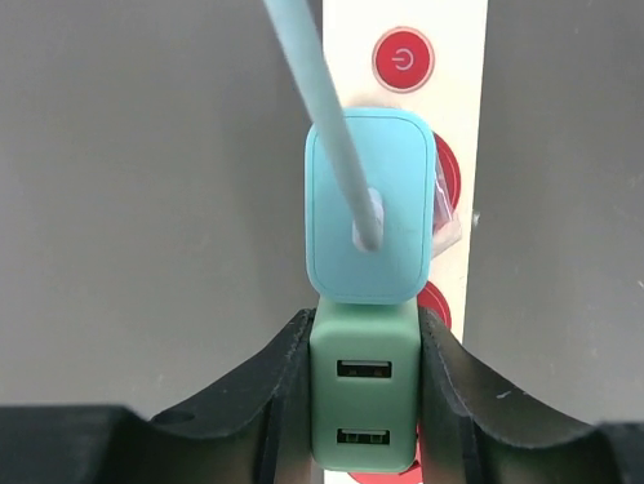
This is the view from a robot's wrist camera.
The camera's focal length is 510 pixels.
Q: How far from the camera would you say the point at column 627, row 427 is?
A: 1.3 inches
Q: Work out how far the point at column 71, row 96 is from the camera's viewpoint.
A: 7.6 inches
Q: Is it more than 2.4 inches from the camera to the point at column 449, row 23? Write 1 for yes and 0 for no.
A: 1
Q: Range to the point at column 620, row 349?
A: 8.1 inches
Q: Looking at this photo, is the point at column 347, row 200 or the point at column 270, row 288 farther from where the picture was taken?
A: The point at column 270, row 288
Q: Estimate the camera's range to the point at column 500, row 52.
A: 7.3 inches
